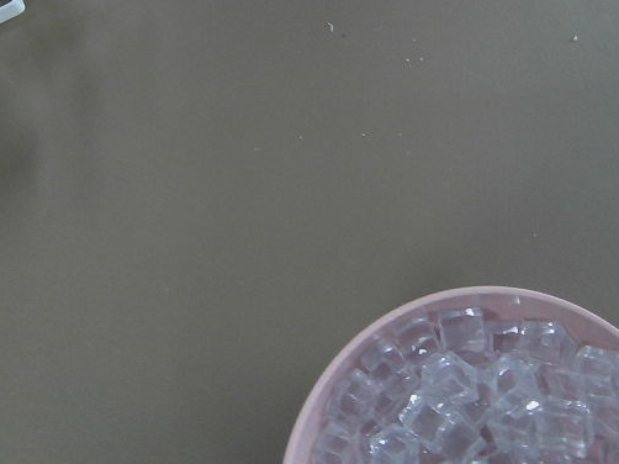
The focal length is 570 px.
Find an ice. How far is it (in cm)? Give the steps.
Pixel: (392, 446)
Endpoints: (370, 444), (418, 444)
Size in pixels = 418 - 370 = 48 px
True size ≈ 2.6 cm
Distance = focal length × true size / size in pixels = 570 × 2.6 / 48 = 30.9 cm
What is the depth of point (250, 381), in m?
0.360
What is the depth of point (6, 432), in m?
0.355
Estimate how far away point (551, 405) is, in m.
0.304
